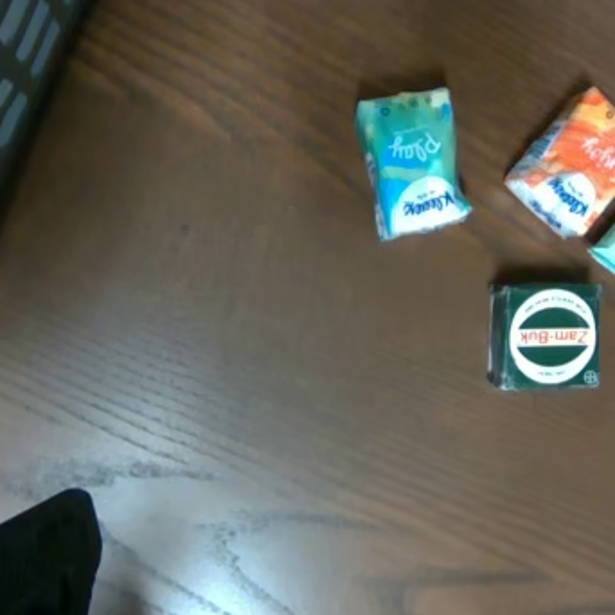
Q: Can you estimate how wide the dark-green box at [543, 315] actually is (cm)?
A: I'd say 6.6 centimetres.
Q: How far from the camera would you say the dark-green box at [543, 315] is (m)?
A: 0.340 metres, roughly.
